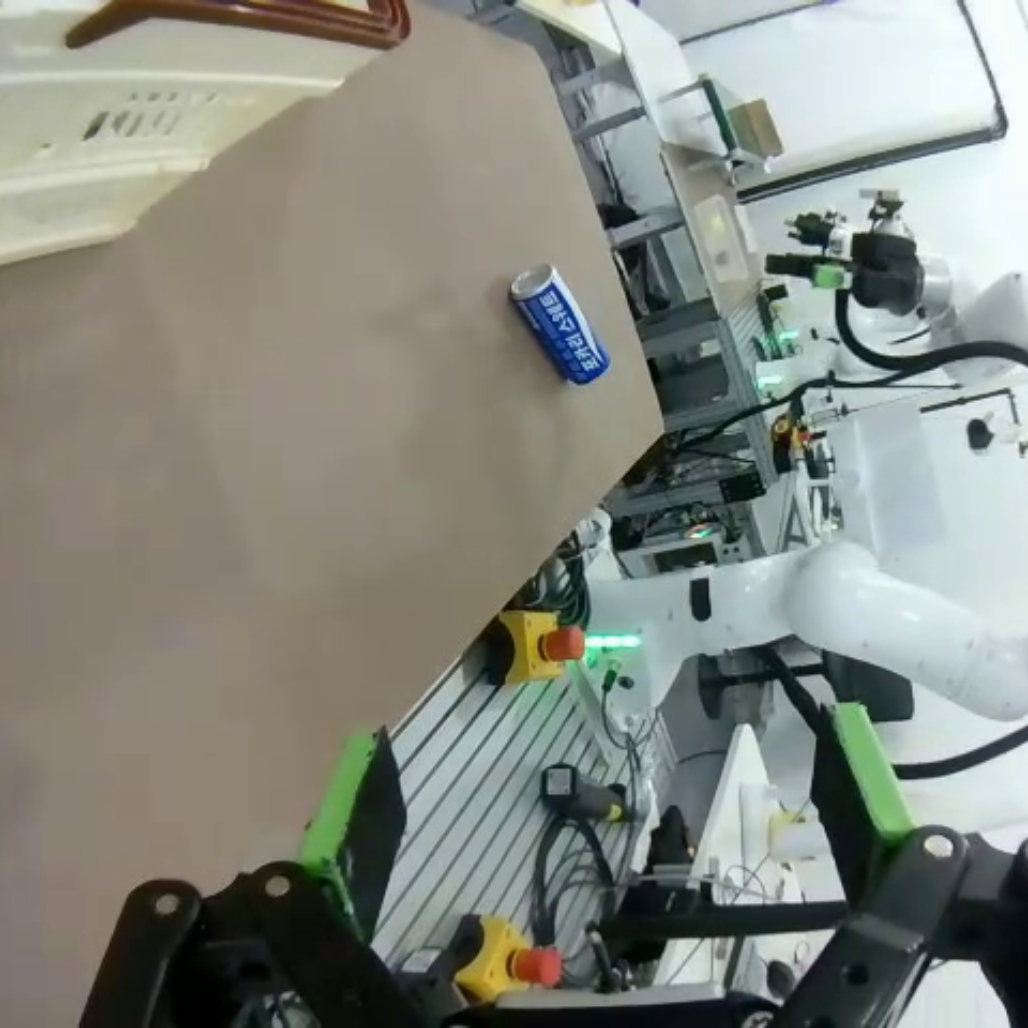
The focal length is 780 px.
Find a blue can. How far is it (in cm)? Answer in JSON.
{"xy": [549, 309], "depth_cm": 75.4}
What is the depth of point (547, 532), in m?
0.740
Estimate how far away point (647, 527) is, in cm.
310.4
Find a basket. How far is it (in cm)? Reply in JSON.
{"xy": [35, 118], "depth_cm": 18.3}
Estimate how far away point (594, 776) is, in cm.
99.5
